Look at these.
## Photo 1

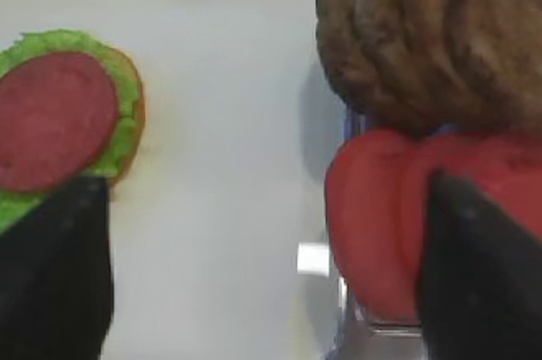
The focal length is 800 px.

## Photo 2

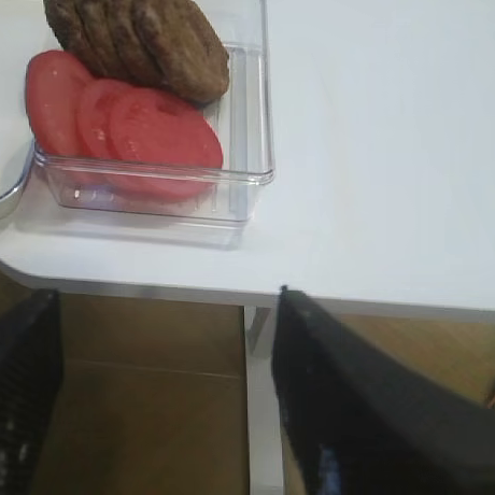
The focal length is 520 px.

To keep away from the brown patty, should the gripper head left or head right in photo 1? left
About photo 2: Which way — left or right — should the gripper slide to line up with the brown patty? left
